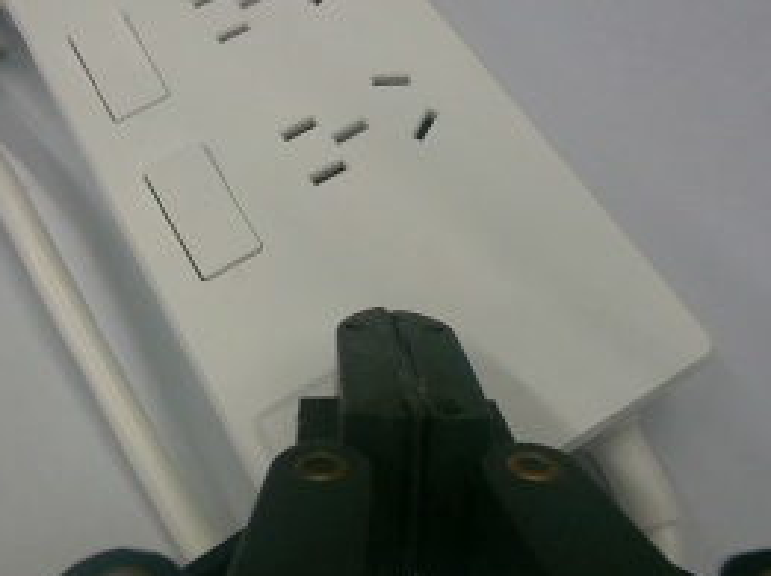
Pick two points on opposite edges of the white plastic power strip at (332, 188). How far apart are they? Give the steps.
Physical span ≈ 8.1 cm
Edges: (147, 272), (513, 106)
Span in pixels = sqrt((513 - 147)^2 + (272 - 106)^2) = 402 px
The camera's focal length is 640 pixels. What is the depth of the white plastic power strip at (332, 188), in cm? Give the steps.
Depth = focal length * physical span / span in pixels = 640 * 8.1 / 402 = 12.9 cm
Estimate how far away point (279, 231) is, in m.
0.124
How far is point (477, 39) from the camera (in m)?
0.172
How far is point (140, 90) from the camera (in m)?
0.139
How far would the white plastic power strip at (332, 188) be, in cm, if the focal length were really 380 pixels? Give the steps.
Depth = focal length * physical span / span in pixels = 380 * 8.1 / 402 = 7.7 cm
